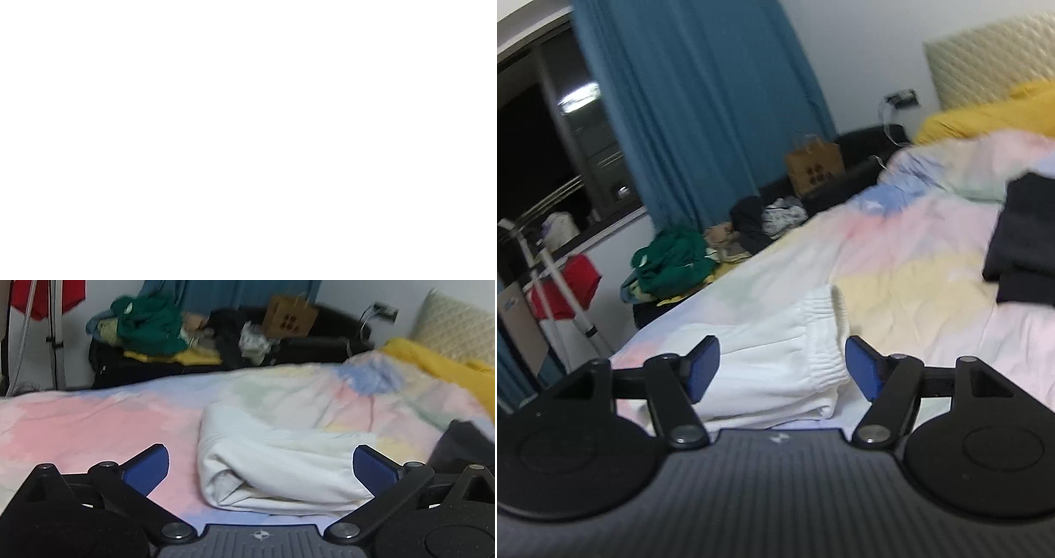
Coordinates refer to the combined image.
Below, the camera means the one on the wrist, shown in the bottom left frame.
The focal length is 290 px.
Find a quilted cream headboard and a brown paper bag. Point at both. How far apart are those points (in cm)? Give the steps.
Quilted cream headboard: at (489, 349), depth ~ 110.8 cm
Brown paper bag: at (289, 319), depth ~ 198.8 cm
Offset across the image ~ 98.3 cm
Depth offset = 198.8 - 110.8 = 88.0 cm
Distance = sqrt(offset across the image**2 + depth offset**2) = sqrt(98.3**2 + 88.0**2) = 131.9 cm
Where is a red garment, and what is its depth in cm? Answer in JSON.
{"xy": [67, 292], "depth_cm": 114.3}
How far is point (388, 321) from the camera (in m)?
1.778
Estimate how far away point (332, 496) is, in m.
0.479
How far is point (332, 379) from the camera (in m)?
1.038
